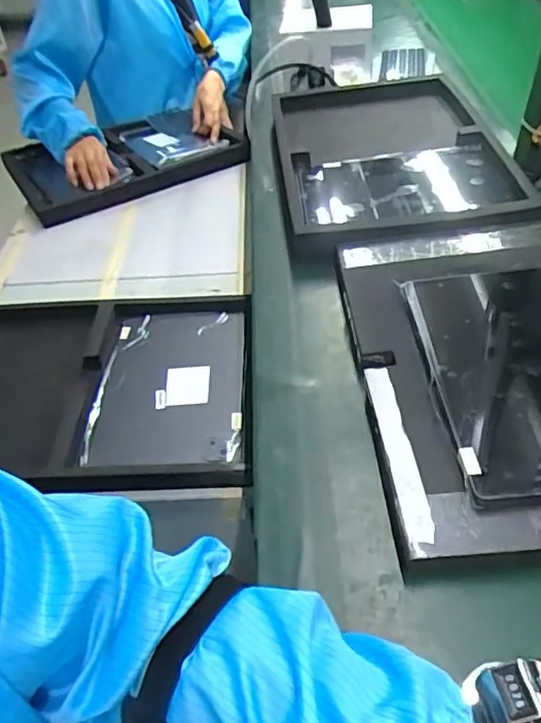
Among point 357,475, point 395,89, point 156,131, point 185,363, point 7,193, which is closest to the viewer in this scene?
point 357,475

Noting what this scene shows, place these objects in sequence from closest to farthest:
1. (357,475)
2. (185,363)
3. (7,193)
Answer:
1. (357,475)
2. (185,363)
3. (7,193)

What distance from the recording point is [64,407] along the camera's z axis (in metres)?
0.71

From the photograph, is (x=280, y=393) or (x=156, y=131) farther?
(x=156, y=131)

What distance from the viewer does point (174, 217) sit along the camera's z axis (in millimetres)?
981

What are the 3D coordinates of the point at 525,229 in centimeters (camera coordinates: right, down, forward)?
(28.2, -14.6, 65.1)

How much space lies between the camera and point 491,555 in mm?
401

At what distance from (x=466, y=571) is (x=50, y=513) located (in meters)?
0.28

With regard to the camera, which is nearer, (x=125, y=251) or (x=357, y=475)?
(x=357, y=475)

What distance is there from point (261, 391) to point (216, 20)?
960 millimetres

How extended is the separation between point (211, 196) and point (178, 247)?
14.3 centimetres

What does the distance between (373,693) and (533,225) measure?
20.90 inches

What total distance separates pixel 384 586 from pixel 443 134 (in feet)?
2.12

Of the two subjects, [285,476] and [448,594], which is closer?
[448,594]

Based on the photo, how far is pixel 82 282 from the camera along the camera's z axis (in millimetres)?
872

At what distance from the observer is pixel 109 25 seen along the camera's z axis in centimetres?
100.8

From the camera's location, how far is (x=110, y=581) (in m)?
0.32

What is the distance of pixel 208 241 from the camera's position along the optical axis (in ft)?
3.06

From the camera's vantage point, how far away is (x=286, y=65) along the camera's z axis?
954 mm

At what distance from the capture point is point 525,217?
0.66 m

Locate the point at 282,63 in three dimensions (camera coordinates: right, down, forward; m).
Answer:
(0.019, -0.486, 0.964)

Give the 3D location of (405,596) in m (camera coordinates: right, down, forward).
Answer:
(0.094, 0.163, 0.408)

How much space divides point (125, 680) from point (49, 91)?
104.2 cm
